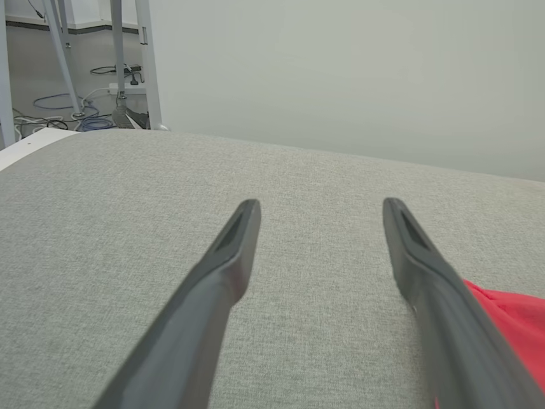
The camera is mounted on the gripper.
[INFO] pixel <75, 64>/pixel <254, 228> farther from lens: Pixel <75, 64>.
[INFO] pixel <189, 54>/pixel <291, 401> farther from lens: Pixel <189, 54>.
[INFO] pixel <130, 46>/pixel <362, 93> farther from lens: Pixel <130, 46>.
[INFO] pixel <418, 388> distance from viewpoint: 19 cm.
